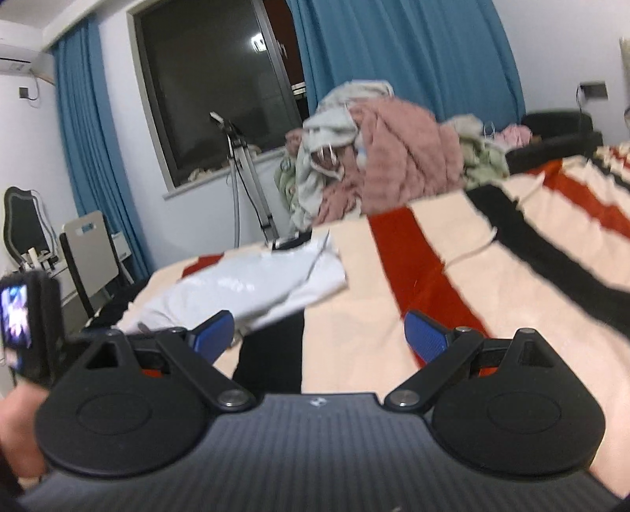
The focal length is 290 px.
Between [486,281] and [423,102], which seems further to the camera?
[423,102]

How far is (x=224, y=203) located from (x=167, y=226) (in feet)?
1.405

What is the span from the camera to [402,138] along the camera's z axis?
1.027 meters

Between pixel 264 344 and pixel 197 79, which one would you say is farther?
pixel 197 79

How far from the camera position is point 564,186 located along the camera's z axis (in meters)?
0.427

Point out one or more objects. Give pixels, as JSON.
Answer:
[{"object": "small lit screen", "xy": [14, 311]}]

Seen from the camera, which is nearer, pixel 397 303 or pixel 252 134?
pixel 397 303

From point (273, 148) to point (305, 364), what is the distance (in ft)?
5.126

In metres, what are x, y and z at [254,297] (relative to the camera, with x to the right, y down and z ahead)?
(-0.082, 0.072, 0.360)

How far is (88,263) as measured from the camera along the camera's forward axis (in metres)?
1.003

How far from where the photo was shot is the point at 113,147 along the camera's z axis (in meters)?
1.471

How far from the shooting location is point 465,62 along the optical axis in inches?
54.03

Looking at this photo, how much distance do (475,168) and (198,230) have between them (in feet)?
5.120

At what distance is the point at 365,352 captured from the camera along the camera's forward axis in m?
0.267

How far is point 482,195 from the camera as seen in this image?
0.515 meters

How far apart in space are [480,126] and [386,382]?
153.4 centimetres

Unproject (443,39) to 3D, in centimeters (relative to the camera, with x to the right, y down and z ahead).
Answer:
(74.3, -120.4, 133.0)

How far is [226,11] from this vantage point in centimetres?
139.7
